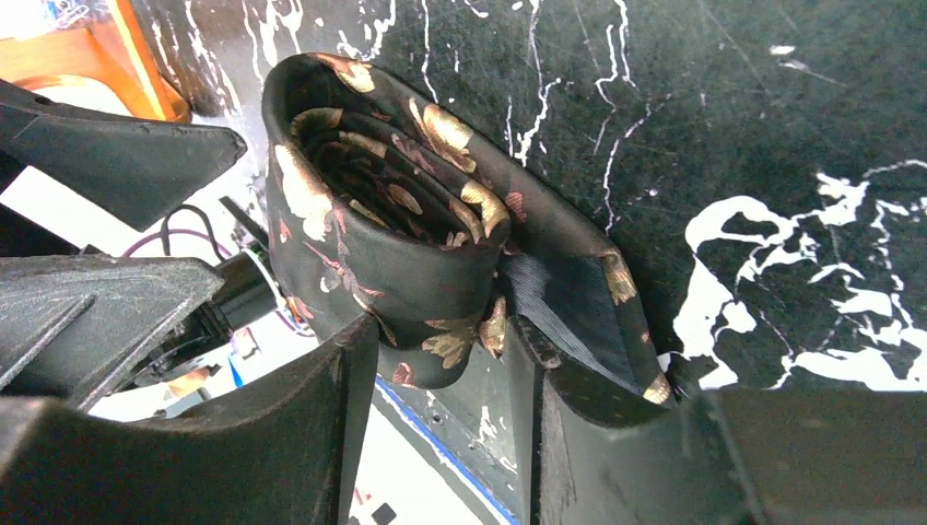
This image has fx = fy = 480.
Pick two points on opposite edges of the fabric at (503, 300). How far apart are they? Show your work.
Physical span ~ 13.5 cm
Endpoints: (269, 151), (662, 402)
Apparent span = sqrt((662 - 269)**2 + (402 - 151)**2) = 466 px
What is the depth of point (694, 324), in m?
0.12
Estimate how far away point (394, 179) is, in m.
0.17
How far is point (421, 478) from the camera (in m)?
0.44
